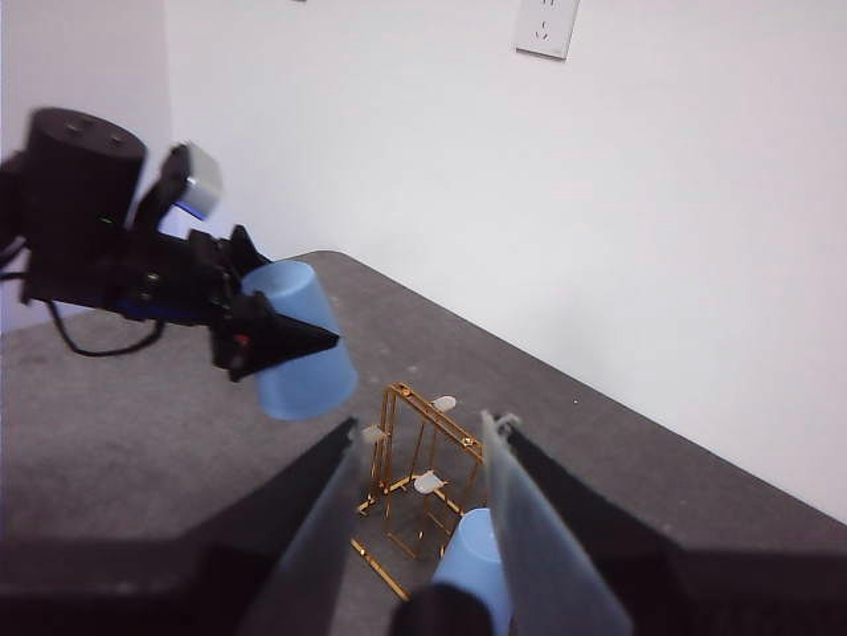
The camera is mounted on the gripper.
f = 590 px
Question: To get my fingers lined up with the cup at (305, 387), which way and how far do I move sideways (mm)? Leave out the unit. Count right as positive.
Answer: -96

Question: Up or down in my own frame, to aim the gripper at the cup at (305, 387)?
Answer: down

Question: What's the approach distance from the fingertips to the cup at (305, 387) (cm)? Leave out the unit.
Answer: 28.4

